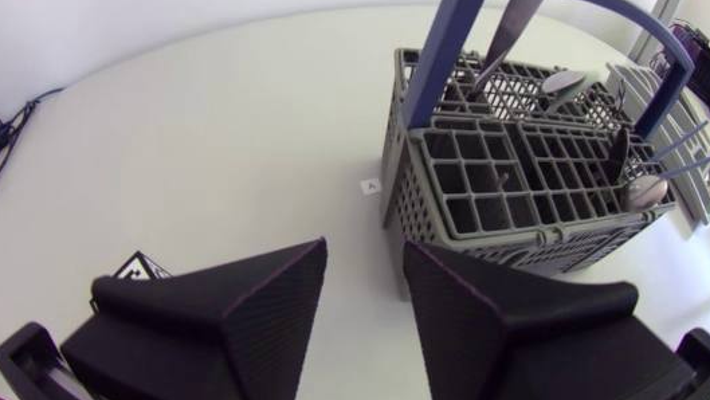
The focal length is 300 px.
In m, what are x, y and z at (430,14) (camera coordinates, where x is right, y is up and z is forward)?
(0.141, 0.350, 0.486)

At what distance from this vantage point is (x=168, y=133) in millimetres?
298

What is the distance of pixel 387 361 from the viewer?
19.9 cm

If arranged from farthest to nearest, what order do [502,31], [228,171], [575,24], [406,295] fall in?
[575,24], [228,171], [406,295], [502,31]

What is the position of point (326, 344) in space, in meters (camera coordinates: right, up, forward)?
(-0.021, -0.106, 0.204)

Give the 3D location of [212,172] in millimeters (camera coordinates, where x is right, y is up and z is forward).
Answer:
(-139, 25, 274)

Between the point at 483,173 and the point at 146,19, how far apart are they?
0.549 metres

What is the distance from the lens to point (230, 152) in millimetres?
288

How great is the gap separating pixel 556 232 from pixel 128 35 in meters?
0.624

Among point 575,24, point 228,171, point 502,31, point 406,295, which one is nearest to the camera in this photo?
point 502,31

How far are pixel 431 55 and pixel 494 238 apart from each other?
0.087 metres

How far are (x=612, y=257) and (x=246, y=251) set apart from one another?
371 millimetres

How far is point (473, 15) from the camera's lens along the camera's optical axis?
98mm

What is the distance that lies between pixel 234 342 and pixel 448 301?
0.158ft

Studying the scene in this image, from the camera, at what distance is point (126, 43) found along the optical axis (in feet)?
1.215

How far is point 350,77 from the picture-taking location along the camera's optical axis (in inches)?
14.21

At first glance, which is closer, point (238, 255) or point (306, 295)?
point (306, 295)

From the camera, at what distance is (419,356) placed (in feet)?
0.659

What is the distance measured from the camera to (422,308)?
91 mm

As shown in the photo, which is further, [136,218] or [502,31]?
[136,218]

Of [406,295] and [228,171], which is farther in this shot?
[228,171]

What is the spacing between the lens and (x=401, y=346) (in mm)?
205
